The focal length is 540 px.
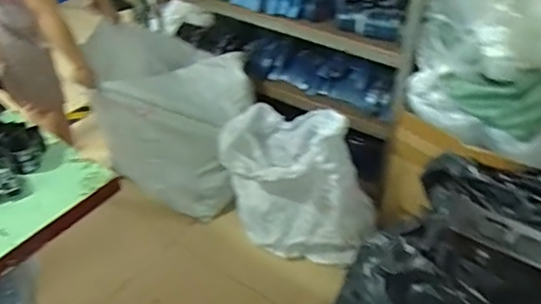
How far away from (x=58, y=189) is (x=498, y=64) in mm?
1095

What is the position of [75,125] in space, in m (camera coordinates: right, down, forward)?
(-0.876, -0.117, 2.401)

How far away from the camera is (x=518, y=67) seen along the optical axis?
1.40 metres

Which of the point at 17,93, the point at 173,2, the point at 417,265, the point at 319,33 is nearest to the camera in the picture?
the point at 417,265

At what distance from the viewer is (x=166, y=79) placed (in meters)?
1.96

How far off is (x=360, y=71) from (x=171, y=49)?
68.4 centimetres

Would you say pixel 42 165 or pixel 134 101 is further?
pixel 134 101

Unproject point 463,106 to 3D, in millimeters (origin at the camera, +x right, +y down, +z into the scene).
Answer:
(542, -131, 1564)

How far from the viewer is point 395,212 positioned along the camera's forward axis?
185.6 centimetres

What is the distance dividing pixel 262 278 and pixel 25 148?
3.362 ft

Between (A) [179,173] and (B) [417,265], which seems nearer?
(B) [417,265]

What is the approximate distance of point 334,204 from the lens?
1.84m

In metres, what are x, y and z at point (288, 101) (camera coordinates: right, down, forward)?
(0.067, -0.193, 2.083)

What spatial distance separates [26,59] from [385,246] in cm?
117.2

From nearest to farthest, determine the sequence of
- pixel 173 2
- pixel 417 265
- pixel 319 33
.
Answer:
pixel 417 265
pixel 319 33
pixel 173 2

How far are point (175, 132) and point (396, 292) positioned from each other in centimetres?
100.8

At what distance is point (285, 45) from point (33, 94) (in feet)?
3.06

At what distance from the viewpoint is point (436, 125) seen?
167.4cm

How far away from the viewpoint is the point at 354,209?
1835mm

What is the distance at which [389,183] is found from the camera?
183.9 cm

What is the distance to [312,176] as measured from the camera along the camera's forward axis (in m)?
1.69

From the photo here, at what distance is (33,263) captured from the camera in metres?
1.06

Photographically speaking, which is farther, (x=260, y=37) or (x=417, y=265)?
(x=260, y=37)
